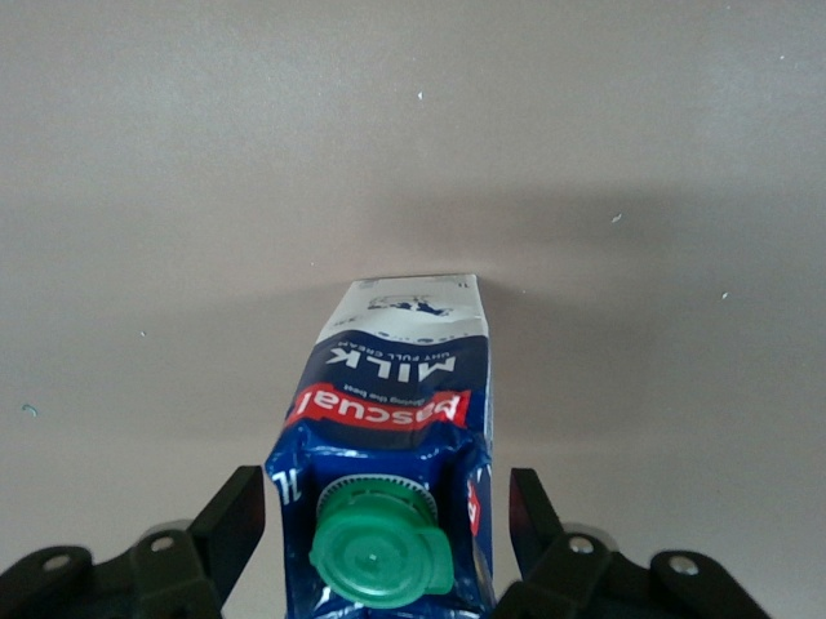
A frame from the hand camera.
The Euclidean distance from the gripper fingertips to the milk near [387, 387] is 39 millimeters.
